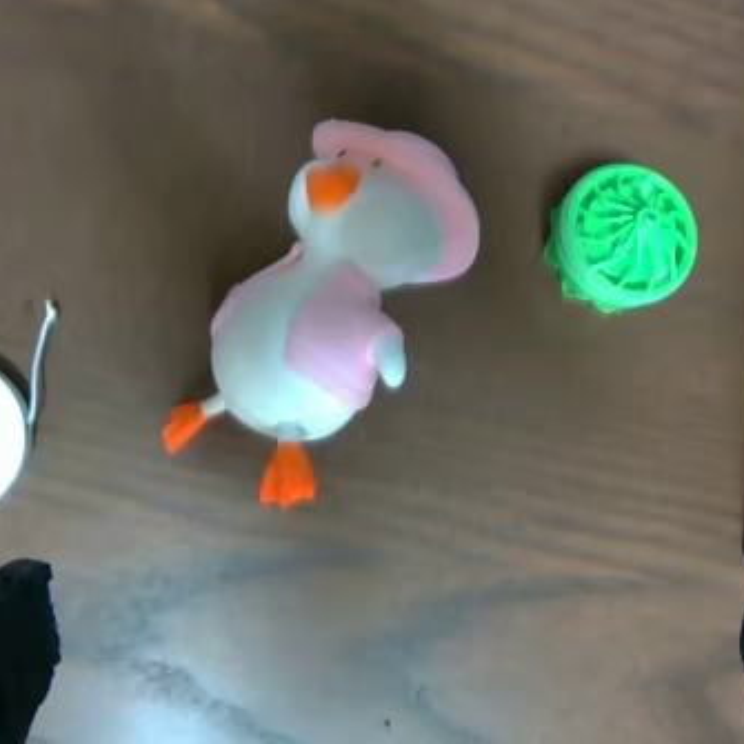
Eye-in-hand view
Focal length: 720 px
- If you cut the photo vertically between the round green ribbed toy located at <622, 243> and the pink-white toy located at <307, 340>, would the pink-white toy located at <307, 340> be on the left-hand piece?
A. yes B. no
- A
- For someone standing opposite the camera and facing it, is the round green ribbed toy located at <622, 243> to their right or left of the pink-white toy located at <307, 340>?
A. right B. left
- B
